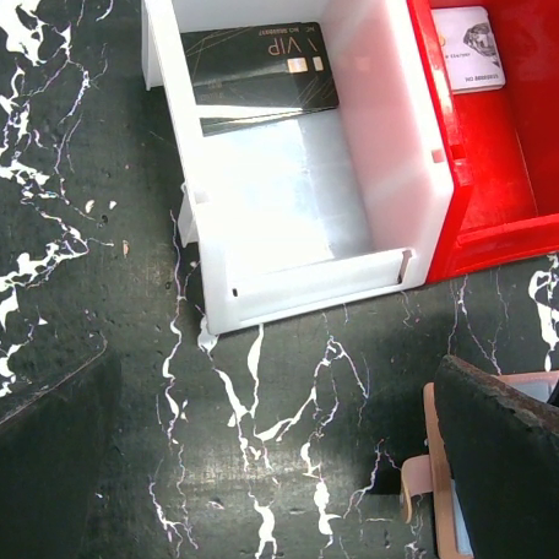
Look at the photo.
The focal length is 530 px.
The black card at (x=260, y=66) lies roughly 0.218 m from the fingertips.
